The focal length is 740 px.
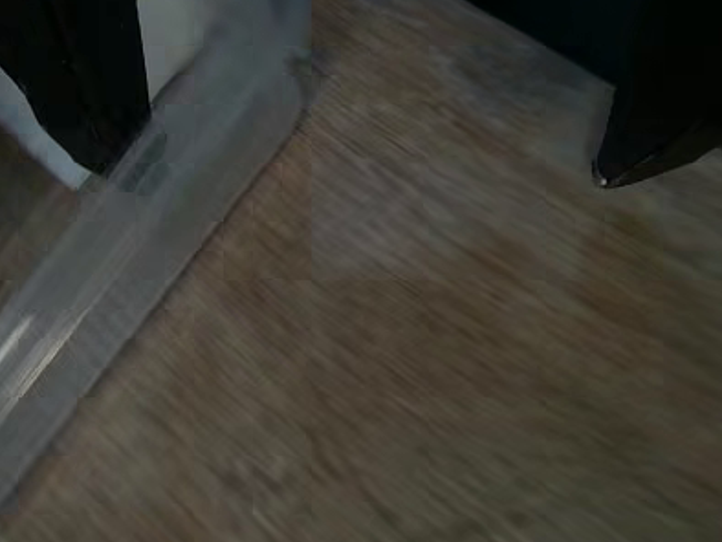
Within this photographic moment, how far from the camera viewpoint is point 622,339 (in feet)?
0.45

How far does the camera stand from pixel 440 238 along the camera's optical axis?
14.4 centimetres

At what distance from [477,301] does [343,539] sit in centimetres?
5.2

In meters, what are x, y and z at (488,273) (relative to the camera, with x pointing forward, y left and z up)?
(0.142, -0.024, 0.000)

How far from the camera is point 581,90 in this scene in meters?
0.14

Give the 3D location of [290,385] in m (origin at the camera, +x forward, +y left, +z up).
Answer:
(0.149, 0.014, -0.023)

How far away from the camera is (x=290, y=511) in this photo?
147mm

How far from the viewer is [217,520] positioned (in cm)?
15.0

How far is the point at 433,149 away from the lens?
14.6 centimetres

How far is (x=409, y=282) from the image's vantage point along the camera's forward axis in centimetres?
14.5

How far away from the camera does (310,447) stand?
0.483 feet

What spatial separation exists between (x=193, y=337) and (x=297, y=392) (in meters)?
0.03

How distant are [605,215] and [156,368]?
0.309 feet

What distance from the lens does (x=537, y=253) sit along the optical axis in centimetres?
14.0

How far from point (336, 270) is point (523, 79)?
0.05m

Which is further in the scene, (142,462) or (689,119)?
(142,462)

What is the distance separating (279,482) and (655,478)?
0.07 metres

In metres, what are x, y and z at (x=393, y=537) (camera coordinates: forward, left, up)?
(0.143, -0.006, -0.050)
